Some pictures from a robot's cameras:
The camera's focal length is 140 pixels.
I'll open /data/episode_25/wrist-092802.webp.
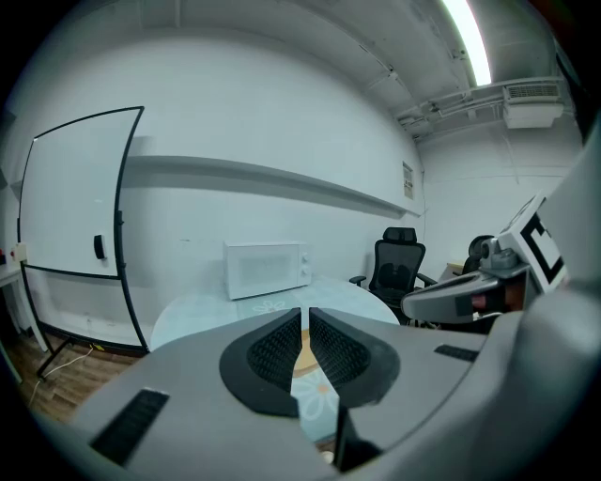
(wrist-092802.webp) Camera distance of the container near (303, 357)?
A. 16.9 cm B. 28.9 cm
B
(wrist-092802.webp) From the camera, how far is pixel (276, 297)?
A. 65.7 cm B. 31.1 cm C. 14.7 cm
A
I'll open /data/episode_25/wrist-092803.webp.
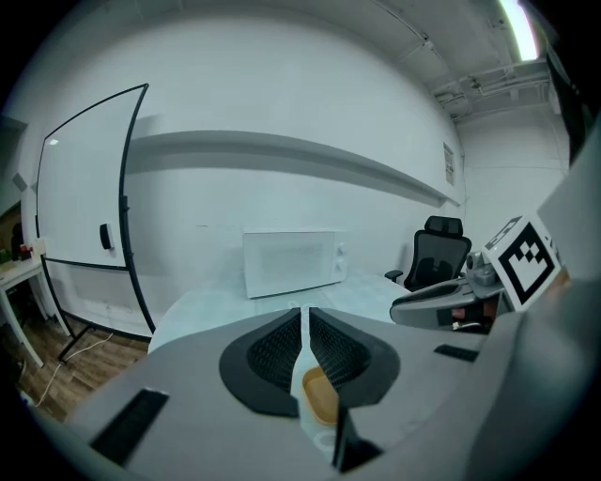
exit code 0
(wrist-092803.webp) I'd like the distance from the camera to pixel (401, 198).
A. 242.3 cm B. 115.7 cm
B
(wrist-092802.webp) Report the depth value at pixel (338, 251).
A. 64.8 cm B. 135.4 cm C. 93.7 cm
B
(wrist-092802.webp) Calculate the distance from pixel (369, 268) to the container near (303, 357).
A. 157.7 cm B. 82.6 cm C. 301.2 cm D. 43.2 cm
A
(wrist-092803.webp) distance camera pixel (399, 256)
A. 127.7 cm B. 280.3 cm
A
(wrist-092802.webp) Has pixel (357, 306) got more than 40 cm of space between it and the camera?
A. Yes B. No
A
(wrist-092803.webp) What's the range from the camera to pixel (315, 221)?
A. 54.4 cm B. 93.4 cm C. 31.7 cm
B
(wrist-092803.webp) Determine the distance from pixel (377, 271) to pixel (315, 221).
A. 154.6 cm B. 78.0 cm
B
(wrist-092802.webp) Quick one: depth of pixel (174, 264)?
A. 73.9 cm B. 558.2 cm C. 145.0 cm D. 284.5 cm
A
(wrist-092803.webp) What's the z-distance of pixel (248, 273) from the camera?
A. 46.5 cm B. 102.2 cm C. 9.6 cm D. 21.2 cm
A
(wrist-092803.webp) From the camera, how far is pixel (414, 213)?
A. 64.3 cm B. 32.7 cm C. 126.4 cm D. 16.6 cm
C
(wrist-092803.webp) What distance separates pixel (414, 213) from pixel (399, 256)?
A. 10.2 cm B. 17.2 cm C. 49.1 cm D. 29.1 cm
C
